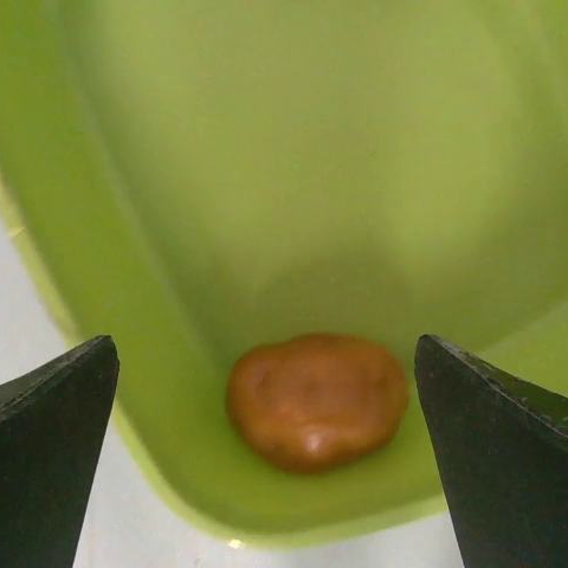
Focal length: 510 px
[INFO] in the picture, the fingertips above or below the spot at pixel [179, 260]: Below
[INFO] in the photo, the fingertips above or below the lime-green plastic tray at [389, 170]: Below
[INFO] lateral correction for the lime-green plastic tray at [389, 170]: Right
